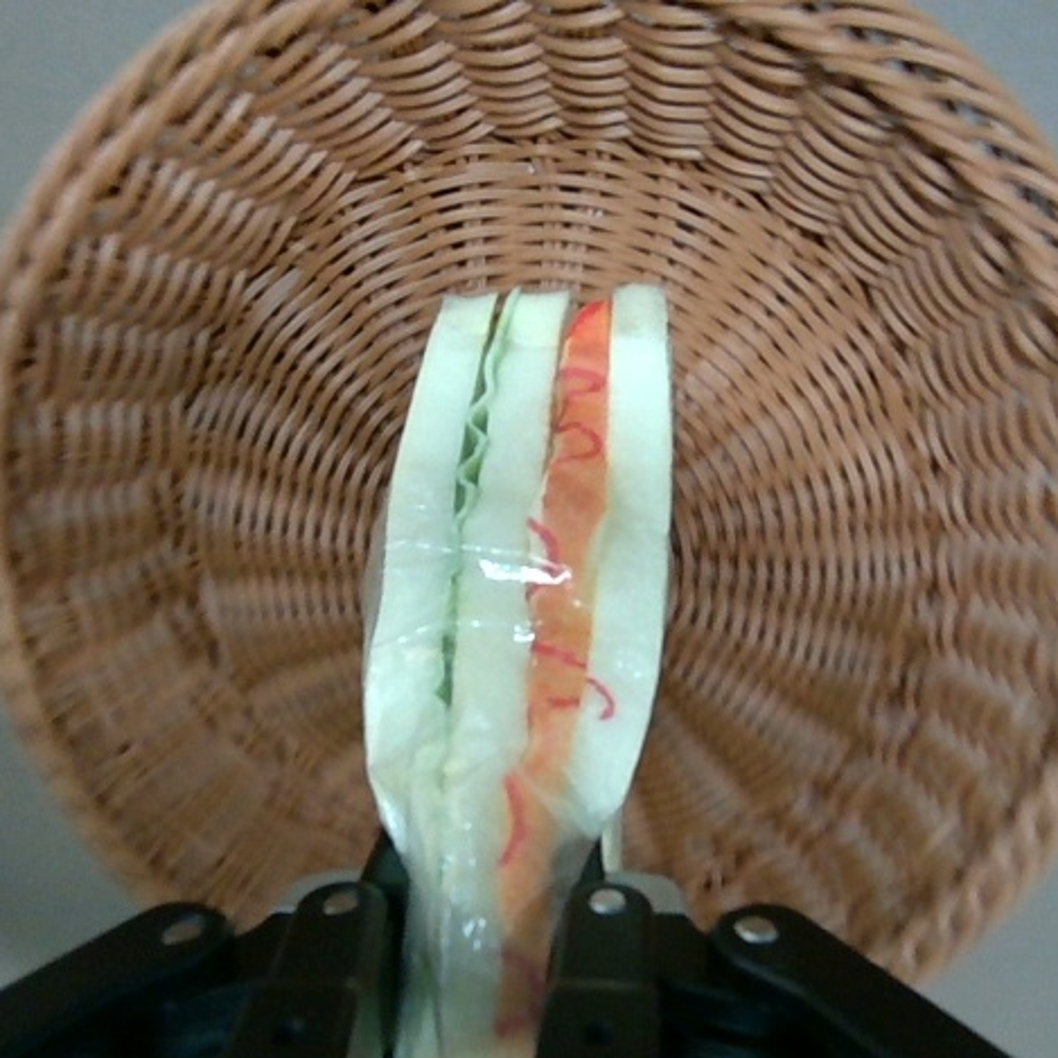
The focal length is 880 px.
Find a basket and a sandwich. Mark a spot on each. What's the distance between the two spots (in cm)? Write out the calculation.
Basket: pixel (921, 519), depth ≈ 24.0 cm
Sandwich: pixel (517, 680), depth ≈ 14.3 cm
Difference in the image plane ≈ 11.0 cm
Depth difference = 24.0 − 14.3 = 9.7 cm
Total distance = √(difference in the image plane² + depth difference²) = √(11.0² + 9.7²) = 14.7 cm
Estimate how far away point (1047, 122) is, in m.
0.23
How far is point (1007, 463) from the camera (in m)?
0.21
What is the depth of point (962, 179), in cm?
18.0
